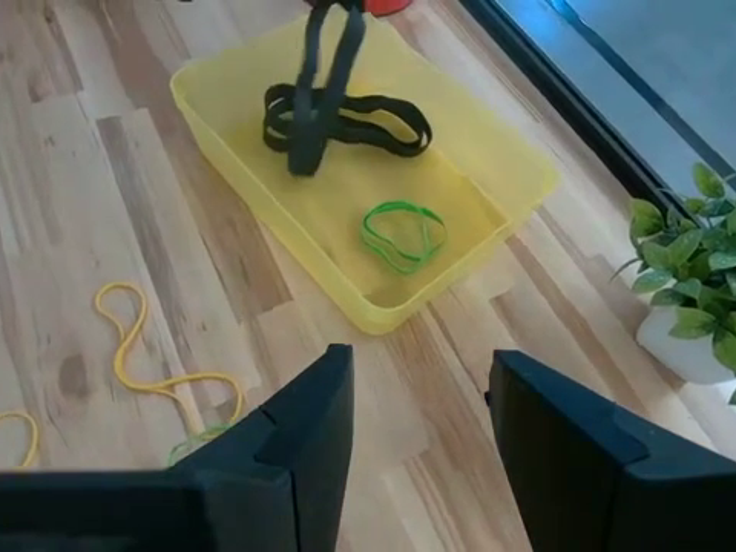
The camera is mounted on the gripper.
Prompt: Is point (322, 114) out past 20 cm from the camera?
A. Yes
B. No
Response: A

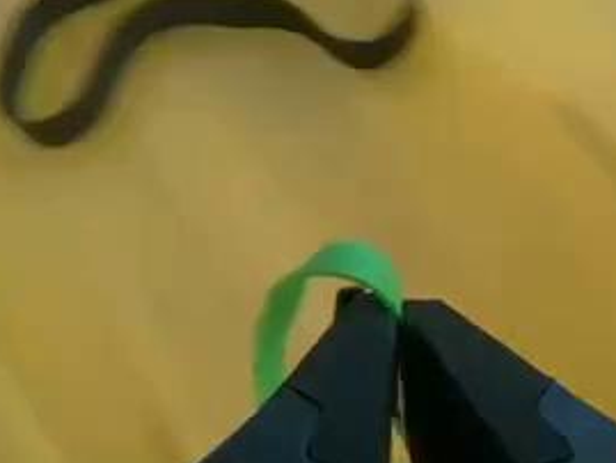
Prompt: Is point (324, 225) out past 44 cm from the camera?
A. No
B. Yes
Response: A

